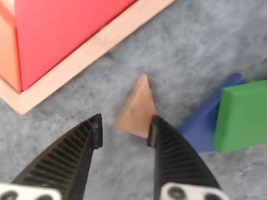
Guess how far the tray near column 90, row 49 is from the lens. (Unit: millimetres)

Looks like 104 mm.

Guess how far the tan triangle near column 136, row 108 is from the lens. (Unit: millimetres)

Looks like 120 mm.

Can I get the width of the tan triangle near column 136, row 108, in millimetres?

It's about 18 mm across.

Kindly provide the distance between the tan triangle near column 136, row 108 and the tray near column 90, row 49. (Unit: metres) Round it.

Around 0.04 m.

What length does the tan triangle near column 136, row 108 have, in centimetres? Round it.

Estimated 3 cm.

